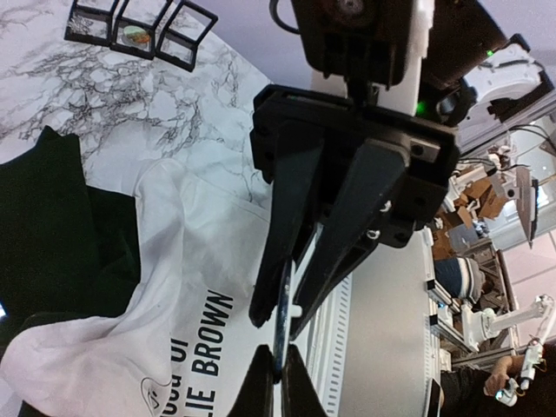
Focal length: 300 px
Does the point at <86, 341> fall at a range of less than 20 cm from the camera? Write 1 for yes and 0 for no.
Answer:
1
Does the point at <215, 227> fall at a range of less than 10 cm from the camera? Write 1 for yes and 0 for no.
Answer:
0
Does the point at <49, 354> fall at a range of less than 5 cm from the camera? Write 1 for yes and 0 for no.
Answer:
0
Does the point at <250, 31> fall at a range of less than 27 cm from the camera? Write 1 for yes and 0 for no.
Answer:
0
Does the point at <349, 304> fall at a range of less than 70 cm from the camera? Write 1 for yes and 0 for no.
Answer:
1
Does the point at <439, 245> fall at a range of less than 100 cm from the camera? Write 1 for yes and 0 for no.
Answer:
0
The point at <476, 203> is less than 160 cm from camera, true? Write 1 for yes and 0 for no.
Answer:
0
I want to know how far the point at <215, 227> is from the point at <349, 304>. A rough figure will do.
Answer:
28 cm
